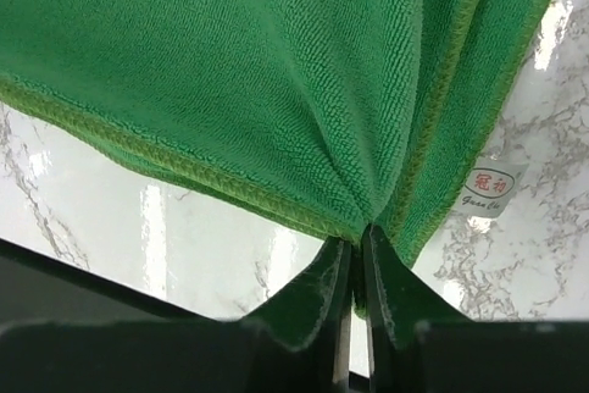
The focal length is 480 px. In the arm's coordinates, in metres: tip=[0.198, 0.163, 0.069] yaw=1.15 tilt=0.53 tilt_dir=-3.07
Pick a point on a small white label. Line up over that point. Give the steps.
Small white label: at (492, 183)
Where the gripper would land: (396, 161)
Offset right in the image ≈ 0.040 m
Offset up in the image ≈ -0.006 m
Image right, in the arm's axes = (cos(yaw), sin(yaw)) = (cos(1.15), sin(1.15)) = (0.408, 0.913)
Image up, in the arm's axes = (-sin(yaw), cos(yaw)) = (-0.913, 0.408)
Move = offset right * image right + offset up * image up = 0.040 * (0.408, 0.913) + (-0.006) * (-0.913, 0.408) = (0.022, 0.034) m
Target = tip + move = (0.198, 0.163) + (0.022, 0.034) = (0.220, 0.197) m
Distance to move = sqrt(0.022^2 + 0.034^2) = 0.040 m
Lined up before moving (within 0.02 m)? 0.040 >= 0.02, so no
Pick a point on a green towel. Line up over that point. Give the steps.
Green towel: at (294, 49)
Where the gripper would land: (396, 161)
Offset right in the image ≈ -0.028 m
Offset up in the image ≈ 0.051 m
Image right, in the arm's axes = (cos(yaw), sin(yaw)) = (cos(1.15), sin(1.15)) = (0.408, 0.913)
Image up, in the arm's axes = (-sin(yaw), cos(yaw)) = (-0.913, 0.408)
Move = offset right * image right + offset up * image up = -0.028 * (0.408, 0.913) + 0.051 * (-0.913, 0.408) = (-0.058, -0.005) m
Target = tip + move = (0.198, 0.163) + (-0.058, -0.005) = (0.140, 0.158) m
Distance to move = sqrt((-0.058)^2 + (-0.005)^2) = 0.058 m
Lined up before moving (within 0.02 m)? 0.058 >= 0.02, so no
